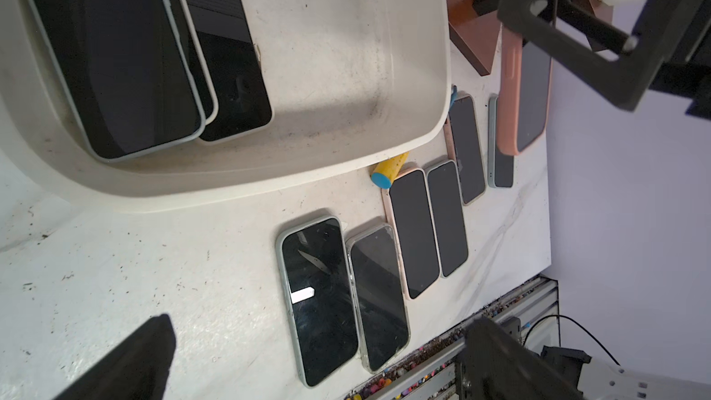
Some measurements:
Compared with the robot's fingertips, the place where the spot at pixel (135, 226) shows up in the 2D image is higher.
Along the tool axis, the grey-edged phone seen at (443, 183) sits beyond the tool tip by 12.4 in.
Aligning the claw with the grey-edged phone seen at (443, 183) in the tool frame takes 6.8 in right and 5.3 in down.
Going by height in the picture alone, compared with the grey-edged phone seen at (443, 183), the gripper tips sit lower.
